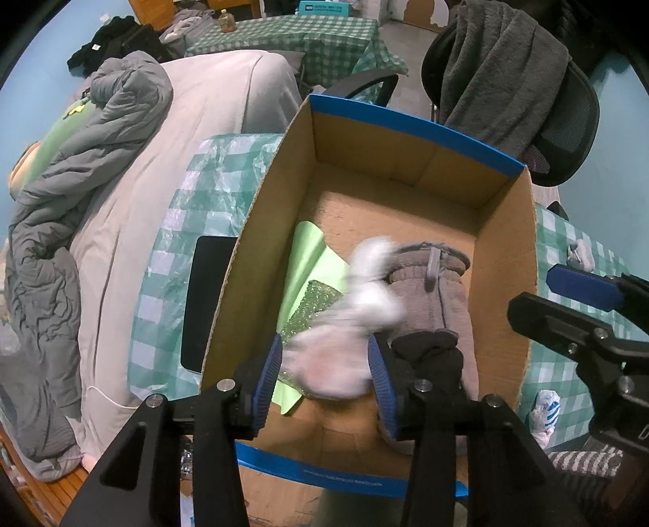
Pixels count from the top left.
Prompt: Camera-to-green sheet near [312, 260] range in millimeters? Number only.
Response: 263

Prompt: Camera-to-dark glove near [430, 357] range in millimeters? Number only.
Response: 182

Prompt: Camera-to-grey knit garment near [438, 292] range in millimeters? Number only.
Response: 215

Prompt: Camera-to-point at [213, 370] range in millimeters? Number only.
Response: 155

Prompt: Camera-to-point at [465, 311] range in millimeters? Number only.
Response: 206

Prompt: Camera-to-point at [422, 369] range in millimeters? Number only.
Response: 181

